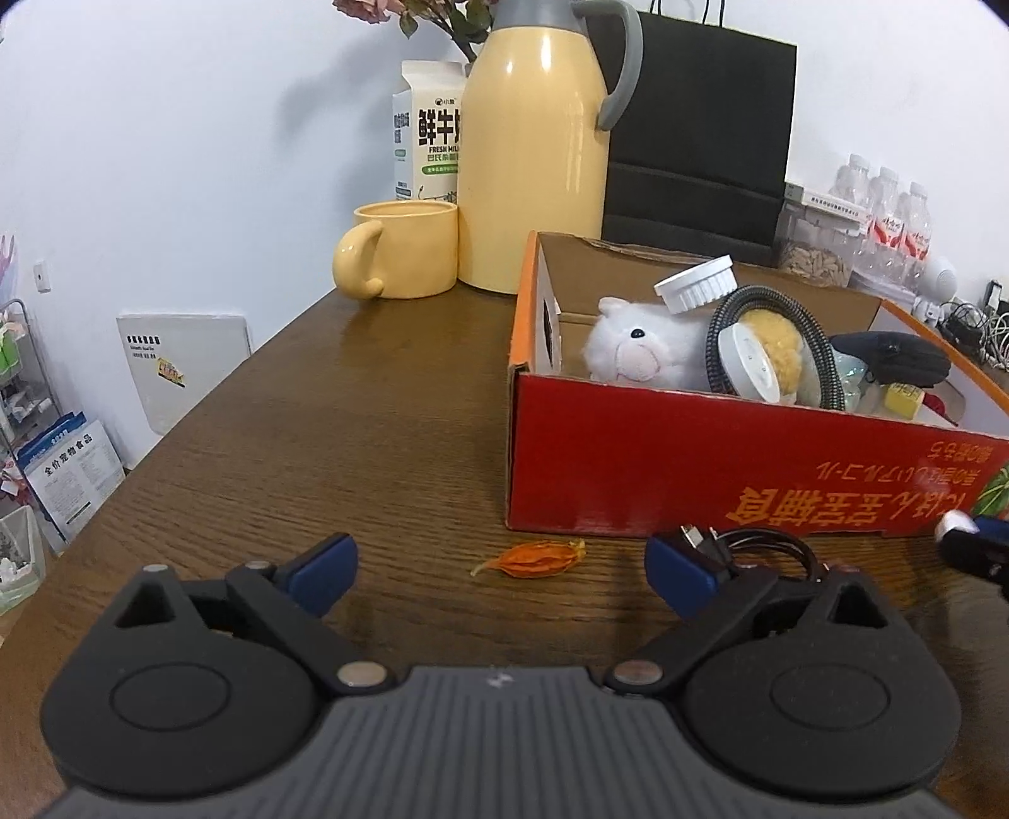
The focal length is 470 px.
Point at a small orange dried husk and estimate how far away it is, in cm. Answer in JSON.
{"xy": [530, 558], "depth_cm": 16.1}
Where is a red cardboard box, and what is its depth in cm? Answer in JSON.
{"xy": [694, 460], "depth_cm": 15.1}
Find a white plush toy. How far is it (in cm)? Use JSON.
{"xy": [636, 347], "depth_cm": 20.8}
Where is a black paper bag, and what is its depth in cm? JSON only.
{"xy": [700, 125], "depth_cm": 41.5}
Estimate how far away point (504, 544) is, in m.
0.178
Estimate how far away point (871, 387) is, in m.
0.202
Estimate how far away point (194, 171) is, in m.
0.614
